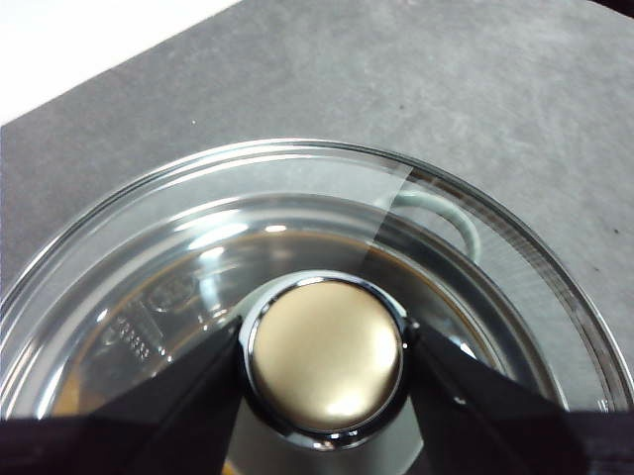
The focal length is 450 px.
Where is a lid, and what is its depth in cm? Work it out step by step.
Pixel: (155, 269)
Opposite edges: (15, 285), (576, 285)
Size in pixels = 576 − 15 = 561 px
Real size ≈ 22.1 cm
Distance = focal length × real size / size in pixels = 450 × 22.1 / 561 = 17.7 cm
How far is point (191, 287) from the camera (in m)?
0.19
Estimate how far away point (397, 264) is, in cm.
20.2
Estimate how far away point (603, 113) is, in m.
0.52
